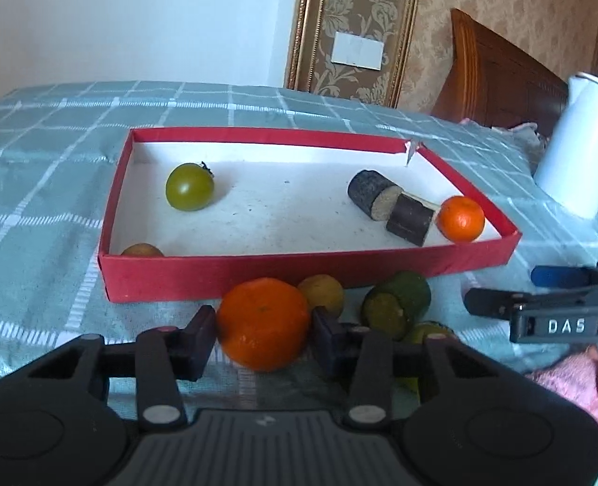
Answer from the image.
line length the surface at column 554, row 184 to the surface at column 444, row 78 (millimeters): 850
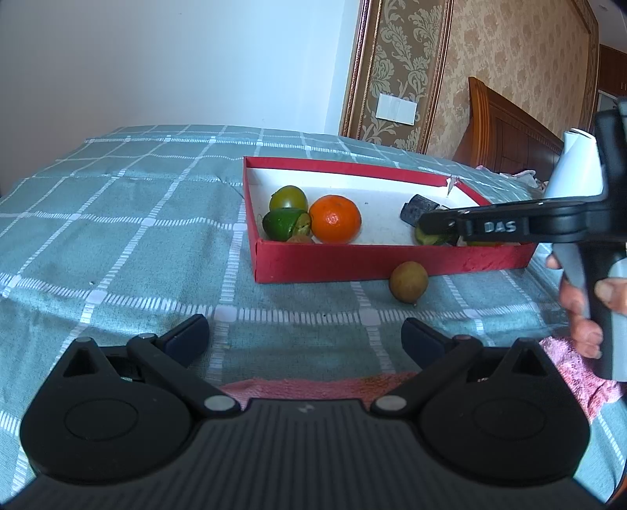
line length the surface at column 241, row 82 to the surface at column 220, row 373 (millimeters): 864
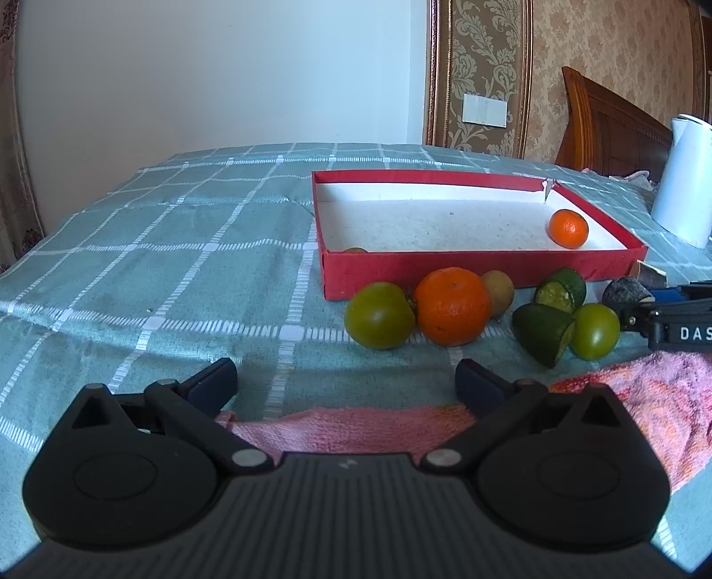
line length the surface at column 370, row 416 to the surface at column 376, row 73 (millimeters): 944
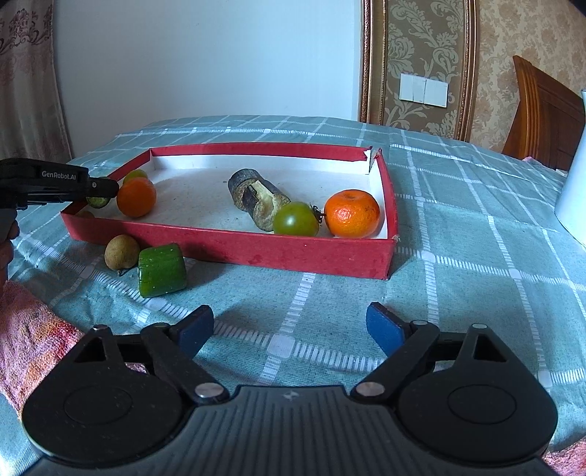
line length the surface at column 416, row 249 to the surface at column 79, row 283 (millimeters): 284
